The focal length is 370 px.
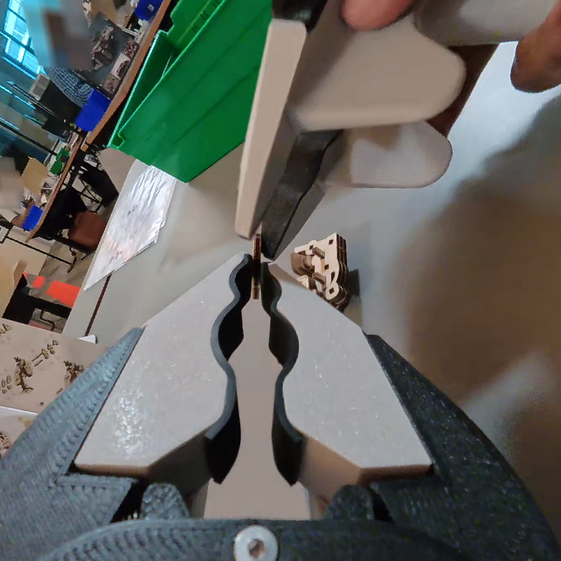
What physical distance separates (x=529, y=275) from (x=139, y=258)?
472 mm

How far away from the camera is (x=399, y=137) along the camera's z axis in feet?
0.484

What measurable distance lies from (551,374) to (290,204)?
0.110 meters

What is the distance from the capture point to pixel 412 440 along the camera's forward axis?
0.069 meters

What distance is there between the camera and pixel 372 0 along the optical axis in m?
0.114

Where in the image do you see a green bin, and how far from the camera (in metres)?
(204,87), 0.347 metres

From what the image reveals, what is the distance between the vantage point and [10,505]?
0.180 feet

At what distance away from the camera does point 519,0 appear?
12.6cm

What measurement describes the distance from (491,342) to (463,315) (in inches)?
0.65

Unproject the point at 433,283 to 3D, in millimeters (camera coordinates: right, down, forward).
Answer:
(71, 2, 176)

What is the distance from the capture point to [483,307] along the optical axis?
0.511 ft

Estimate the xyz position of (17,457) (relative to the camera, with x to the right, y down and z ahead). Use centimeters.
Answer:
(-4.7, 3.2, 6.2)

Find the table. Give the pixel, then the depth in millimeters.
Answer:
[466,287], 165 millimeters

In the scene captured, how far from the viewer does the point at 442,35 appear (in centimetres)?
14.1

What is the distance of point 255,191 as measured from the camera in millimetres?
125
